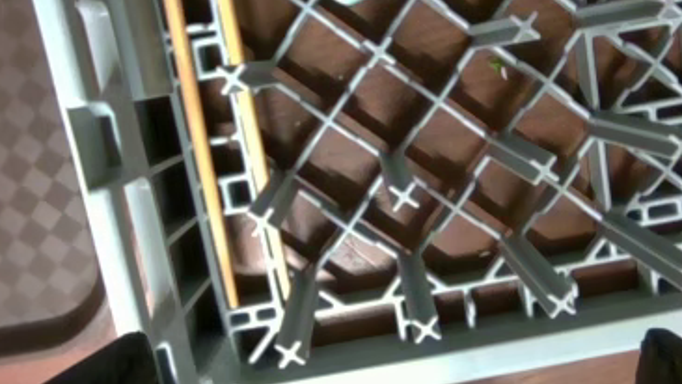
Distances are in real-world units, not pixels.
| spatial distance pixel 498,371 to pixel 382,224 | 9.4 cm |
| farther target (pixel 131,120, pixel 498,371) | pixel 498,371 |
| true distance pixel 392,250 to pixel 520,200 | 7.4 cm |
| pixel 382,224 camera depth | 31.8 cm |
